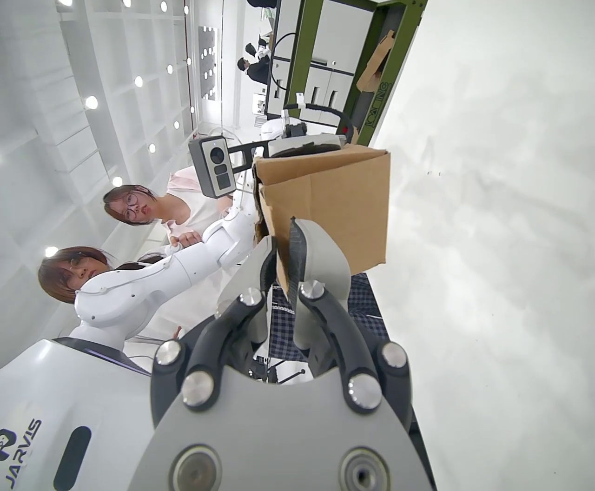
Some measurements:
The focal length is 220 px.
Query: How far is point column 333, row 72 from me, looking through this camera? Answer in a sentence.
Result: I'd say 1333 mm.
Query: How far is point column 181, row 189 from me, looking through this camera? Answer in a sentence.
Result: I'd say 973 mm.
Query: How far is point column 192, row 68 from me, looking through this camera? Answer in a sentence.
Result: I'd say 5497 mm.
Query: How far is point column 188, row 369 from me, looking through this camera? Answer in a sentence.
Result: I'd say 62 mm.
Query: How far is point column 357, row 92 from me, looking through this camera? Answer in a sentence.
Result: I'd say 1025 mm.
